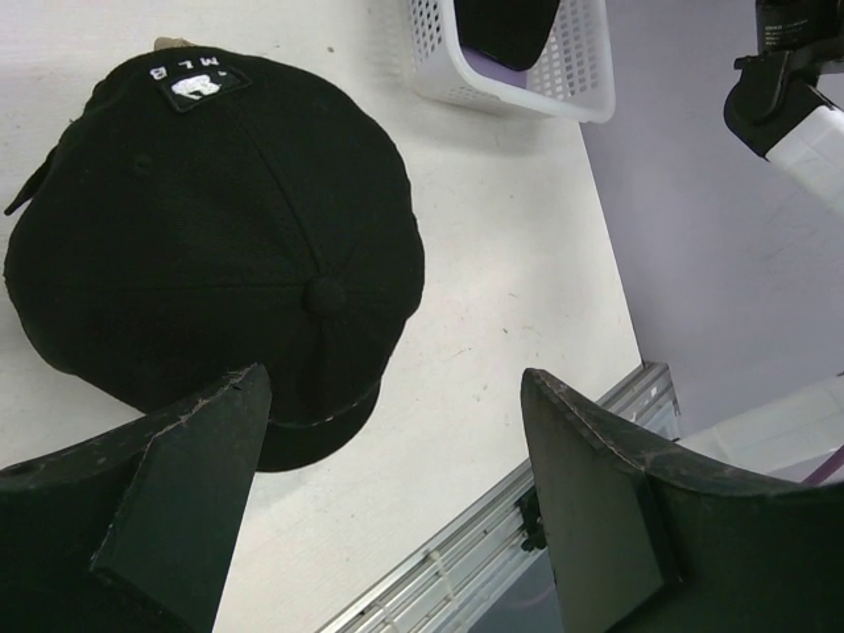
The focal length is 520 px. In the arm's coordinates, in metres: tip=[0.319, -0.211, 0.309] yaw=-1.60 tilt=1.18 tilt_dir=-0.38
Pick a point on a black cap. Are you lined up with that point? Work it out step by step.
Black cap: at (218, 223)
Where the gripper would land if it went straight down: (150, 396)
Gap right in the image ≈ -0.033 m (as if seen from straight overhead; perspective puts the point's pixel right of the landing spot)
Gap up in the image ≈ 0.057 m
Image right, in the arm's axes = (cos(yaw), sin(yaw)) = (cos(-1.60), sin(-1.60)) = (-0.029, -1.000)
Image up, in the arm's axes = (-sin(yaw), cos(yaw)) = (1.000, -0.029)
Move = gap right * image right + gap up * image up = -0.033 * (-0.029, -1.000) + 0.057 * (1.000, -0.029) = (0.058, 0.031) m
New position = tip + move = (0.319, -0.211) + (0.058, 0.031) = (0.377, -0.180) m
Distance to move = sqrt(0.058^2 + 0.031^2) = 0.066 m
Lined up (within 0.02 m)? 0.066 >= 0.02, so no
